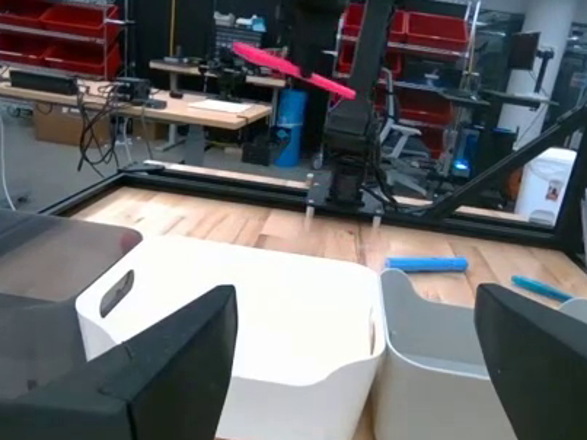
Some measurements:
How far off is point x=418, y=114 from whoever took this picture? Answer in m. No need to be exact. Roughly 3.64m.
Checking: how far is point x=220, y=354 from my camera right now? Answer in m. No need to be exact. Roughly 0.09m.
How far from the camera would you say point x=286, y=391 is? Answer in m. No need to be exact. Roughly 0.28m.
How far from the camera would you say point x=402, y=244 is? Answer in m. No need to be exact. Roughly 0.71m.
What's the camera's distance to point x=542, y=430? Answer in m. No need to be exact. Roughly 0.08m.
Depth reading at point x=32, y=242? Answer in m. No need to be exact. Roughly 0.47m.
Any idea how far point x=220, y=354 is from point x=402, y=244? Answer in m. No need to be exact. Roughly 0.64m.
